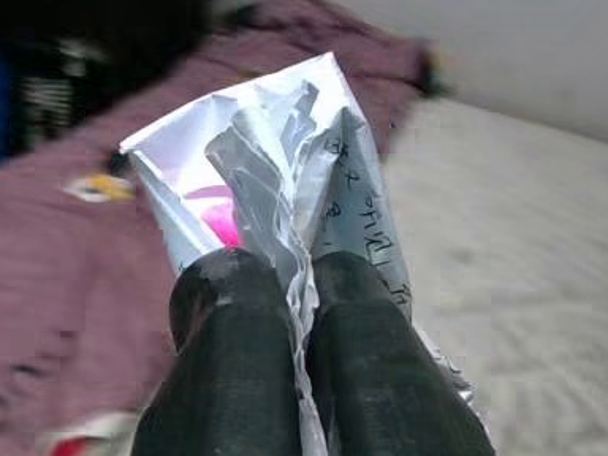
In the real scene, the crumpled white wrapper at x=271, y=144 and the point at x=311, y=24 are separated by 1296 millimetres, point to point.
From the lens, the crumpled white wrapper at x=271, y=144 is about 109 millimetres away.
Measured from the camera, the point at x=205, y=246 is 104 millimetres away.
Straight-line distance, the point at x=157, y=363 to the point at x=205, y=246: 515 millimetres.
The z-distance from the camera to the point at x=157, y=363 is 589 millimetres.
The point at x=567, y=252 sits 925 millimetres from the camera.
